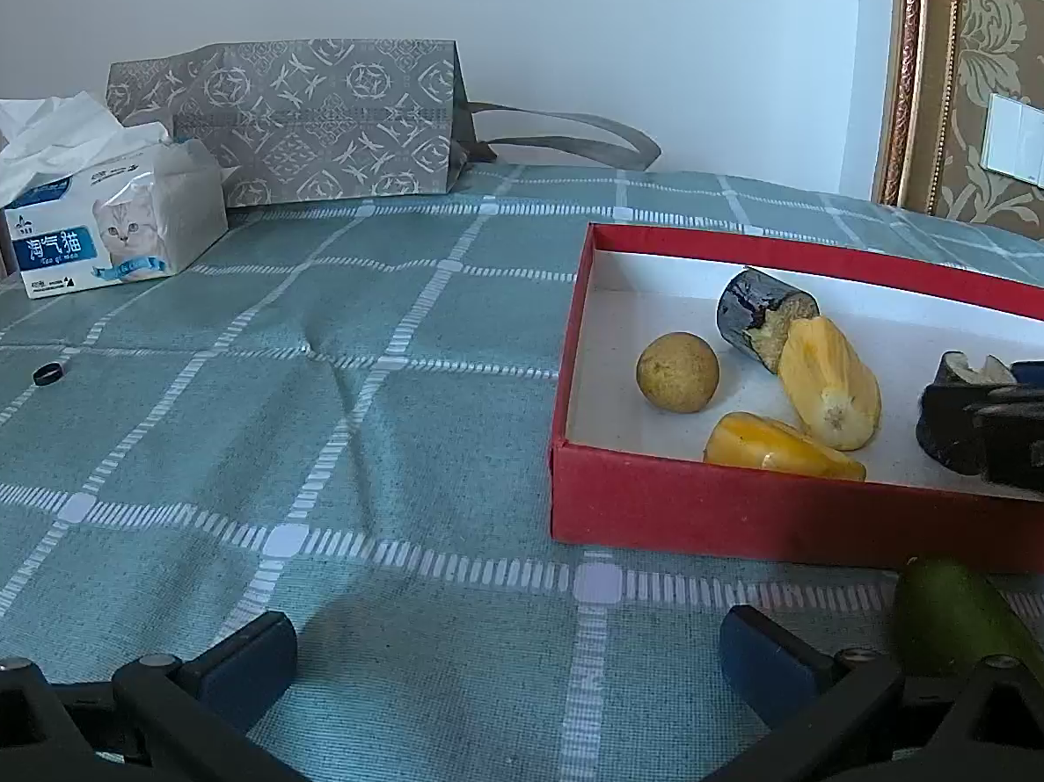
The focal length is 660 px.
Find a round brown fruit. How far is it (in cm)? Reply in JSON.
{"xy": [680, 373], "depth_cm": 21.7}
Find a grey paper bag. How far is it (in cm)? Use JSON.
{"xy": [308, 119], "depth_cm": 42.0}
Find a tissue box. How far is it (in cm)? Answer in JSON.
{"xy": [142, 214], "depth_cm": 33.0}
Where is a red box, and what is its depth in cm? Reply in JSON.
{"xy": [611, 496], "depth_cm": 16.8}
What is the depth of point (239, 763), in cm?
6.8
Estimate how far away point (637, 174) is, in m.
0.52
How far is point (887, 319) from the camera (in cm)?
29.8
